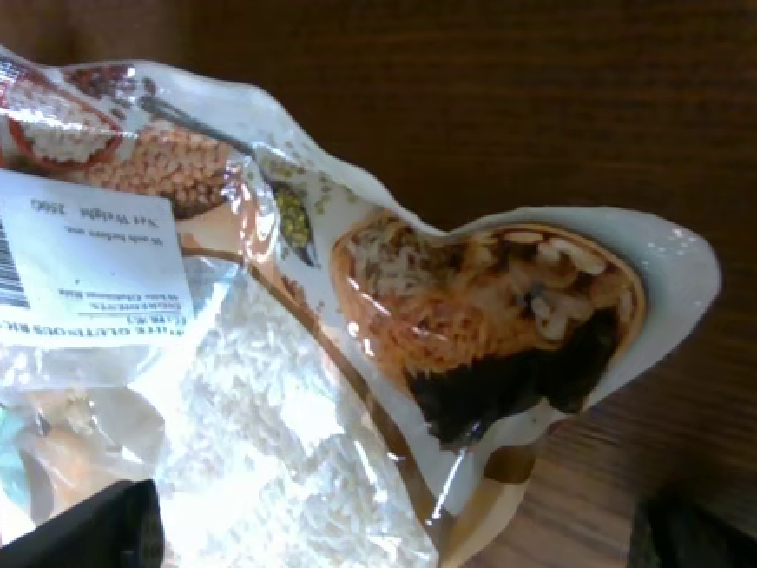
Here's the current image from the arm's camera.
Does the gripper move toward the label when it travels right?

No.

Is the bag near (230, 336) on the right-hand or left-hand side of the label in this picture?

right

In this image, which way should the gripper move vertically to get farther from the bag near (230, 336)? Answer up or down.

down

